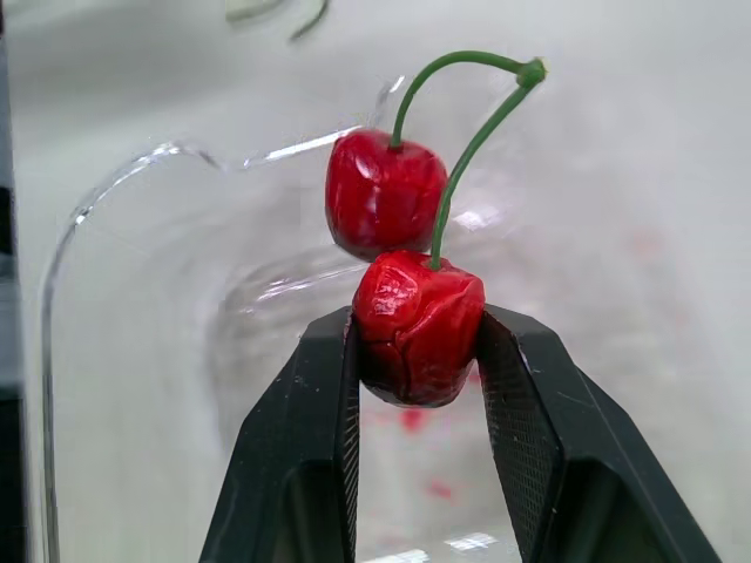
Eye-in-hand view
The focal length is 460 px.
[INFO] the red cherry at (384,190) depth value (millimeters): 100
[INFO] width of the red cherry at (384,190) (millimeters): 26
